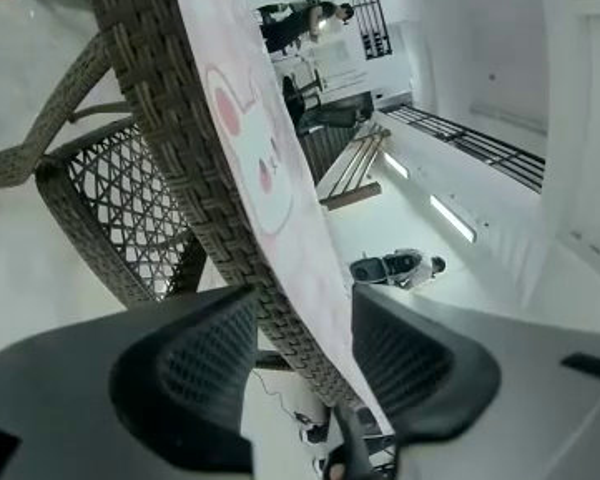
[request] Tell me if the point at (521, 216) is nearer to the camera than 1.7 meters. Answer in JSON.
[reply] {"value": false}
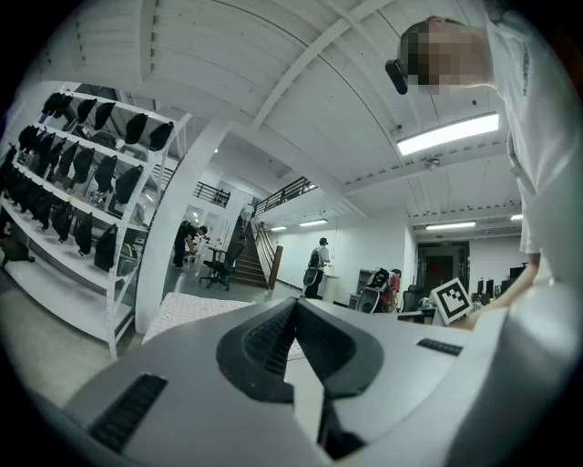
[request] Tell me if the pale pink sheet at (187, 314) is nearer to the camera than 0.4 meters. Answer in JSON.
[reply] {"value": false}
